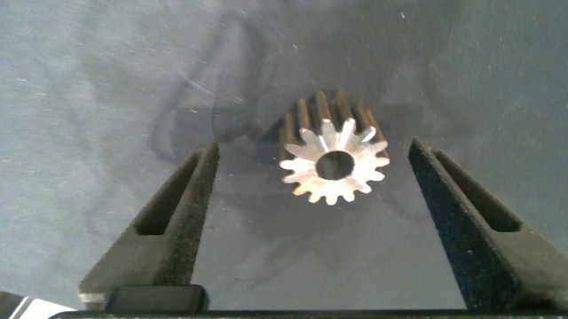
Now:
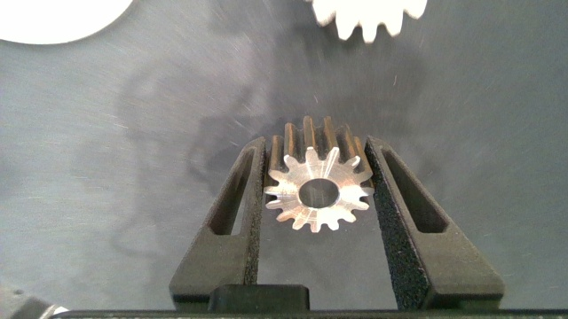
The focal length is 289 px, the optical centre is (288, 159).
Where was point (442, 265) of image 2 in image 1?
on the gripper
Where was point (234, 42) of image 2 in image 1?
out of view
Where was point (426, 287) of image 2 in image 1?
on the gripper
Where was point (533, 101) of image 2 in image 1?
out of view
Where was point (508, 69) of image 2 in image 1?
out of view
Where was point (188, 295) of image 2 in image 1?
on the gripper
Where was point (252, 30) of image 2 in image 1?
out of view
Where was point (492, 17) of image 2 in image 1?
out of view
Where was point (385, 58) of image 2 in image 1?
out of view
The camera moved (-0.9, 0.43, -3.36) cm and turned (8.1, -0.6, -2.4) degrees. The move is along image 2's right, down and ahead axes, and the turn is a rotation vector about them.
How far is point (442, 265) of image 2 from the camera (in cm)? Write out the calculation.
In image 1: it moves with the camera, so can't triangulate
Depth by eye ≈ 6.6 cm
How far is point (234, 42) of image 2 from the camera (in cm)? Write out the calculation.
In image 1: out of view, so can't triangulate
Depth by eye ≈ 13.5 cm
